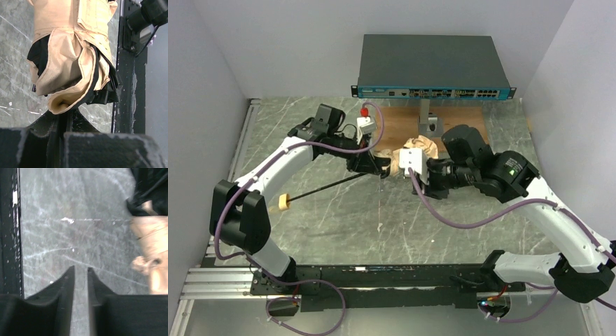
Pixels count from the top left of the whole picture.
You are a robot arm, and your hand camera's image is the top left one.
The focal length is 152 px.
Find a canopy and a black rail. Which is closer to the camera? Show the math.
Canopy: at (72, 52), depth ≈ 9.2 cm
Black rail: at (129, 87), depth ≈ 45.2 cm
Compare the depths: 9.2 < 45.2
Closer: canopy
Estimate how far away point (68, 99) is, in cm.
9.4
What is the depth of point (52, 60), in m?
0.09
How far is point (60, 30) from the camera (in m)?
0.10
